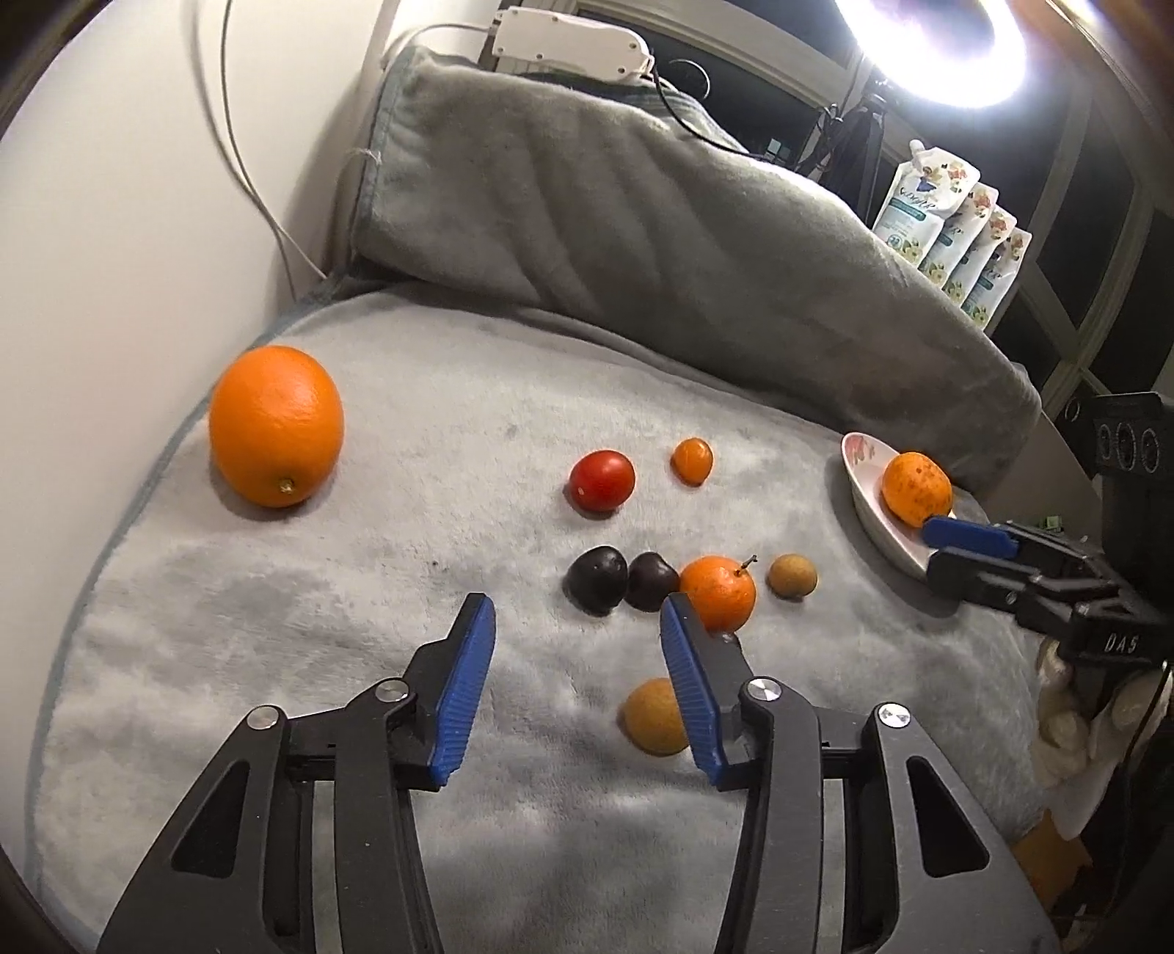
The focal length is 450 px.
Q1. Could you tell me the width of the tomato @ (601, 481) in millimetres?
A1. 33 millimetres

